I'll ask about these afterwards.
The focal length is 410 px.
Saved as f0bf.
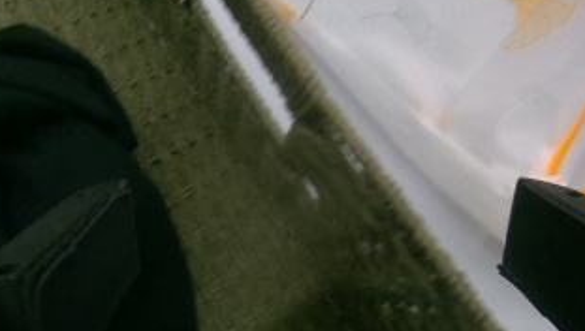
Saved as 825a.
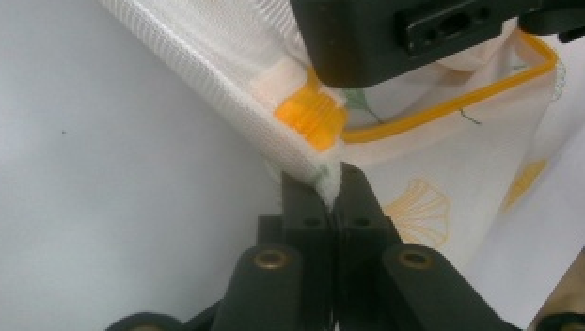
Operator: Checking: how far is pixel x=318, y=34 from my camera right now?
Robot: 0.087 m
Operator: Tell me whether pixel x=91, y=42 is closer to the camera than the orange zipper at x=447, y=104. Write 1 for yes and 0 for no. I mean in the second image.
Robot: 1
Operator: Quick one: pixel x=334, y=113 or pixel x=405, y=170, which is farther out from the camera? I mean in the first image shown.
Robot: pixel x=405, y=170
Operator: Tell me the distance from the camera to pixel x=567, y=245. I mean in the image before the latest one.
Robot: 0.080 m
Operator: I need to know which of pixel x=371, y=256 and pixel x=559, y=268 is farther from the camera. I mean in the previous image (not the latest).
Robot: pixel x=371, y=256
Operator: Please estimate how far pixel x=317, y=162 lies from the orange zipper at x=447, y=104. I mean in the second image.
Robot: 0.105 m
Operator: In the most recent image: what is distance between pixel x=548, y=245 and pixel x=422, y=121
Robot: 0.115 m
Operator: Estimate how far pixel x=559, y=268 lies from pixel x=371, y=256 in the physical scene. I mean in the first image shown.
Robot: 0.084 m
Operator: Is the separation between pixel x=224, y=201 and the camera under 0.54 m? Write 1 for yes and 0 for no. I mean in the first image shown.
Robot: 1
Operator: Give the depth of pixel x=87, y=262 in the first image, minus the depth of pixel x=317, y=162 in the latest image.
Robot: -0.034 m
